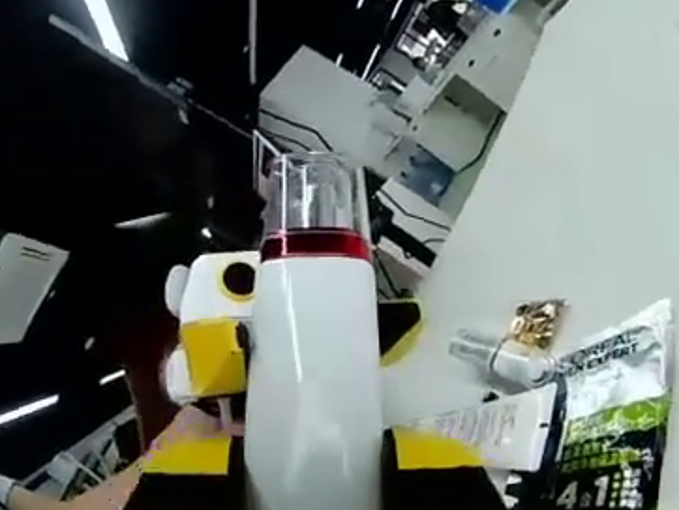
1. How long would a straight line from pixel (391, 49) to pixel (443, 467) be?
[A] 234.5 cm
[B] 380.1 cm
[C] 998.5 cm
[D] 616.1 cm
[D] 616.1 cm
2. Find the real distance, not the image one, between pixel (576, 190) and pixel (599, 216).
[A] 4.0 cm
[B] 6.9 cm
[B] 6.9 cm
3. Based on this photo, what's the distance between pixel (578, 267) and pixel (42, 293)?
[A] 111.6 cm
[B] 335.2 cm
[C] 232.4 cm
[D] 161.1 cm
[B] 335.2 cm
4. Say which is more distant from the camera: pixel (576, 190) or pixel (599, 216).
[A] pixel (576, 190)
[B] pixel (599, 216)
[A] pixel (576, 190)
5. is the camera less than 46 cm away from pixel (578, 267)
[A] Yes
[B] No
[A] Yes
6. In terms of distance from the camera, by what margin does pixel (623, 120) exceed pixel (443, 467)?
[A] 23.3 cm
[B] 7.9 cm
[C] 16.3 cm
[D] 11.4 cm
[A] 23.3 cm
